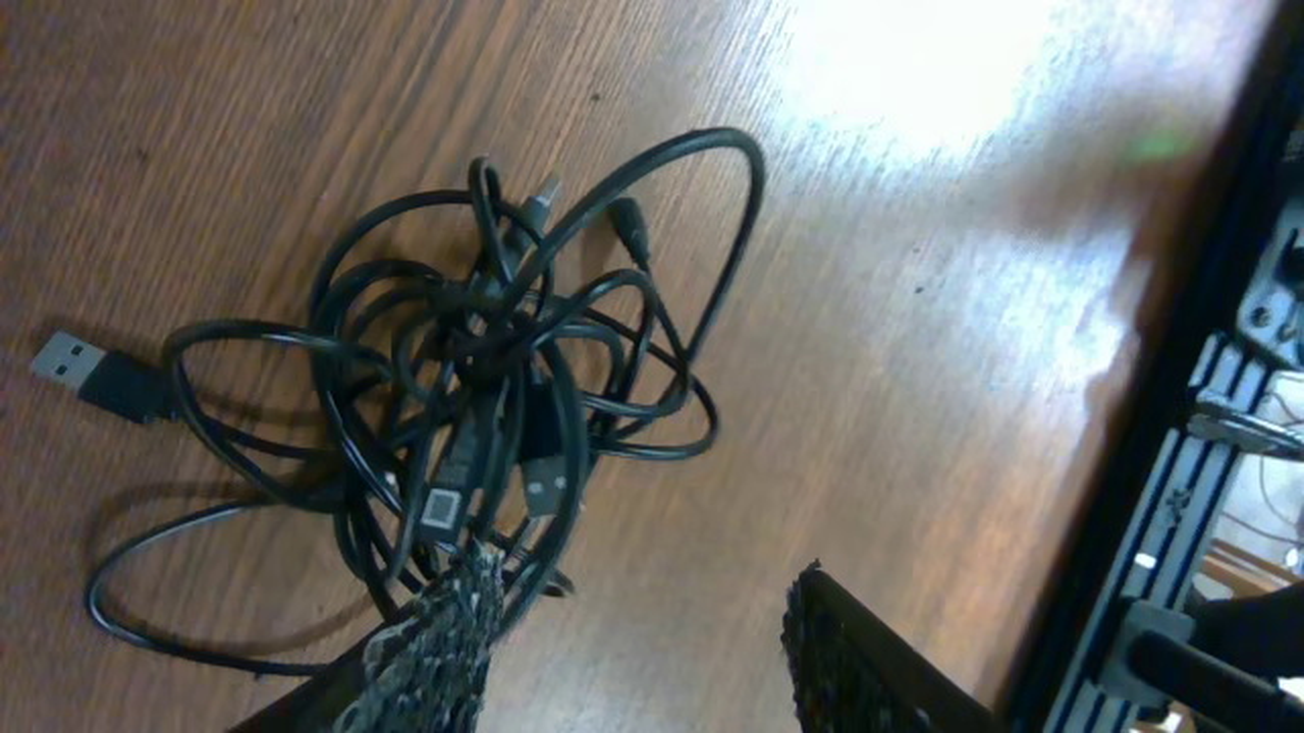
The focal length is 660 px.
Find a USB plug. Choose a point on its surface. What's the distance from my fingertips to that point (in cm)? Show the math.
Where the fingertips would meet: pixel (647, 601), depth ≈ 9.5 cm
USB plug: pixel (115, 383), depth ≈ 17.6 cm
Ahead = object depth - fingertip depth = 17.6 - 9.5 = 8.1 cm
Right of the fingertips ≈ -14.4 cm
Down from the fingertips ≈ -2.9 cm
Straight-line distance = sqrt(ahead^2 + right^2 + down^2) = sqrt(8.1^2 + (-14.4)^2 + (-2.9)^2) = 16.8 cm
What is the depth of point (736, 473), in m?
0.251
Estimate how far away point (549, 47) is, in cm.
20.6
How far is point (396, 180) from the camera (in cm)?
19.8
